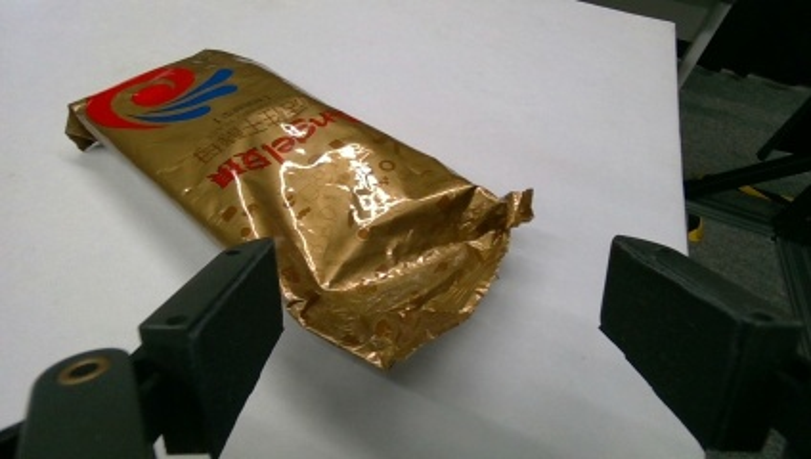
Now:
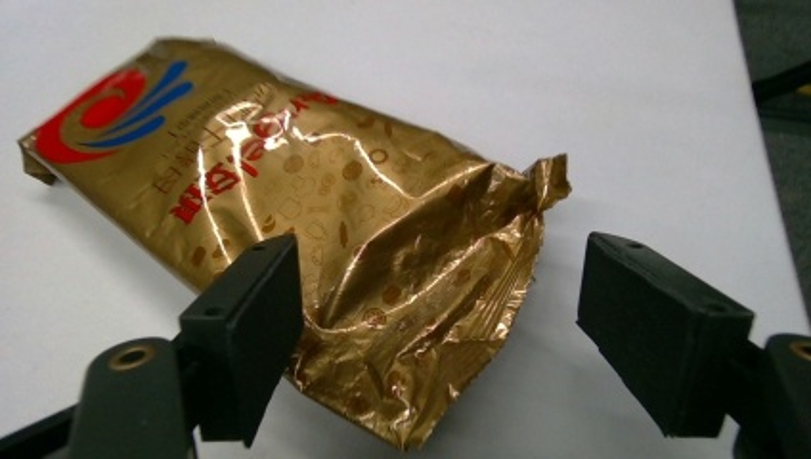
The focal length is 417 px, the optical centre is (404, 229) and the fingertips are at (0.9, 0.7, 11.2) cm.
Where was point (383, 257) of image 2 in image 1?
[380, 241]
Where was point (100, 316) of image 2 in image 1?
[117, 265]
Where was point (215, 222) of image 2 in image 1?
[246, 190]
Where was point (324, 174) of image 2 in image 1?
[341, 172]
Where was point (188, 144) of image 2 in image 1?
[230, 129]
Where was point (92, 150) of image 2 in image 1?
[141, 121]
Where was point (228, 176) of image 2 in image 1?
[261, 159]
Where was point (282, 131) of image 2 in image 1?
[310, 134]
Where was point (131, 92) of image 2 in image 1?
[180, 84]
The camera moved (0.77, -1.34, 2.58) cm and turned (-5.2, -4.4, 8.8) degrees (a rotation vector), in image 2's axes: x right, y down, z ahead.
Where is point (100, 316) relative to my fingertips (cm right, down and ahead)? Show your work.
Match in image 1: (117, 265)
Lens distortion: small
Without the rotation = (117, 265) rotated by (5.2, 4.4, -8.8) degrees = (169, 265)
Disparity in x = 169 − 100 = 69 px
Pixels from centre = 169 − 404 = -235 px
Depth = (focal length × move right − pixels from centre × move ahead) / disparity = (417 × 0.77 − (-235) × 2.58) / 69 = (321.09 − (-606.3)) / 69 = 927.39 / 69 = 13.4 cm
Right of the camera = (x − centre x) × depth / focal length = (100 − 404) × 13.4 / 417 = -9.8 cm
Down from the camera = (y − centre y) × depth / focal length = (316 − 229) × 13.4 / 417 = 2.8 cm
From the fingertips = (right, down, depth) − fingertips = (-9.8, 2.8, 13.4) − (0.9, 0.7, 11.2) = (-10.7, 2.1, 2.2) cm
Is that point where the fingertips would close? no
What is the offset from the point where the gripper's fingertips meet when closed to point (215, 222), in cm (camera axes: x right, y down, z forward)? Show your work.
Match in image 1: (246, 190)
Lens distortion: small
Without the rotation = (246, 190) rotated by (5.2, 4.4, -8.8) degrees = (273, 175)
Disparity in x = 273 − 215 = 58 px
Pixels from centre = 273 − 404 = -131 px
Depth = (focal length × move right − pixels from centre × move ahead) / disparity = (417 × 0.77 − (-131) × 2.58) / 58 = (321.09 − (-337.98)) / 58 = 659.07 / 58 = 11.4 cm
Right of the camera = (x − centre x) × depth / focal length = (215 − 404) × 11.4 / 417 = -5.2 cm
Down from the camera = (y − centre y) × depth / focal length = (222 − 229) × 11.4 / 417 = -0.2 cm
From the fingertips = (right, down, depth) − fingertips = (-5.2, -0.2, 11.4) − (0.9, 0.7, 11.2) = (-6.1, -0.9, 0.2) cm
Is that point where the fingertips would close? no
